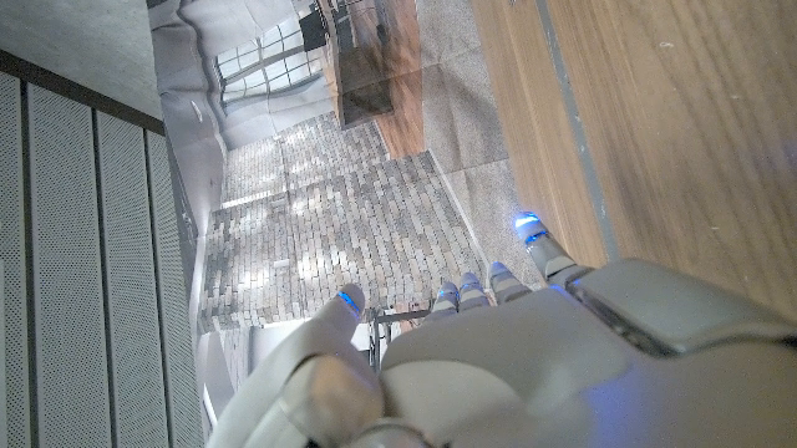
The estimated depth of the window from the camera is 0.68 m.
